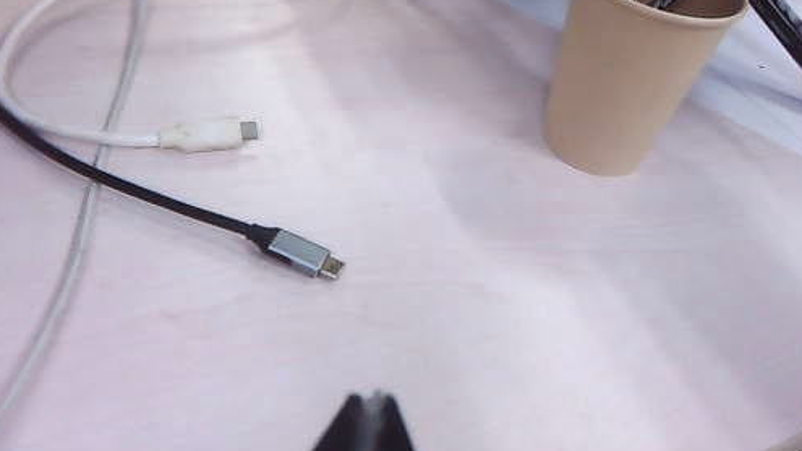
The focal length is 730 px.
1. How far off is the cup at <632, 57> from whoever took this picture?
30.5 cm
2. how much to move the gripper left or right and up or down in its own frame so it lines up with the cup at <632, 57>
right by 8.4 cm / down by 4.4 cm
